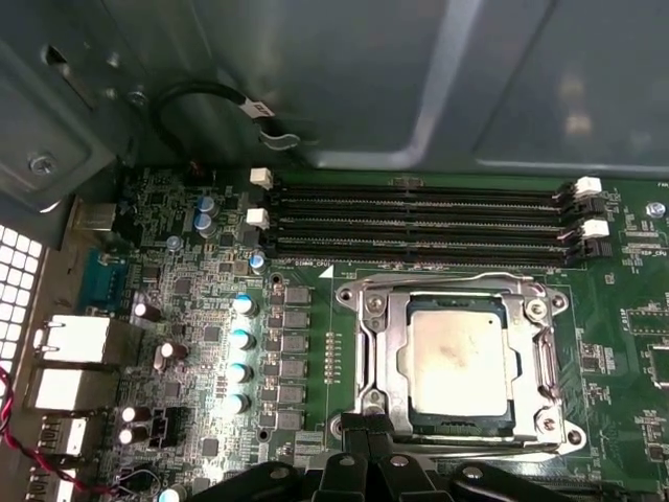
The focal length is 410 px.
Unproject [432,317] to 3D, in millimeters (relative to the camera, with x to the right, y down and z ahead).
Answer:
(41, 26, 175)

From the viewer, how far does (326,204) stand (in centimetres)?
19.8

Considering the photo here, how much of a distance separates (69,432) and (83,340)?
0.037 metres

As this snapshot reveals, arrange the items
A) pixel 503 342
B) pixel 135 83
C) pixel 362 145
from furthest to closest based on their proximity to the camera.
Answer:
pixel 362 145
pixel 503 342
pixel 135 83

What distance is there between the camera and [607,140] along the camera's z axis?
0.576ft

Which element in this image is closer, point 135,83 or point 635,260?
point 135,83

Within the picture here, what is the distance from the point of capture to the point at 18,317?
145 mm

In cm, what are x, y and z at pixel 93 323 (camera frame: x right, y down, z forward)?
(-9.1, 2.5, 15.5)

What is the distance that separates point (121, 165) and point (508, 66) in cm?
17.9

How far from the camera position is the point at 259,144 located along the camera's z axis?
0.190 meters

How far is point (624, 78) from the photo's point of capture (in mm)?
142

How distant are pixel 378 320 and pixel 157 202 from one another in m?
0.122

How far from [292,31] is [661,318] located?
0.633ft

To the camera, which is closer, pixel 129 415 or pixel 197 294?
pixel 129 415

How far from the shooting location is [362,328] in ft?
0.582

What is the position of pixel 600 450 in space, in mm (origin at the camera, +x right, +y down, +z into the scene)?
(107, 78, 165)

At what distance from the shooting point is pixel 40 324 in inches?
6.05

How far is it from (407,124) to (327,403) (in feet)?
0.402

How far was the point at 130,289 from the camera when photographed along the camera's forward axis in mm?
189

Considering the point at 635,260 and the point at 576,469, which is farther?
the point at 635,260

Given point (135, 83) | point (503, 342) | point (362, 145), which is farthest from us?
point (362, 145)

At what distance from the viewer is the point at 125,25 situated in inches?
5.05

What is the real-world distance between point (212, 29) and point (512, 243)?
0.491 feet
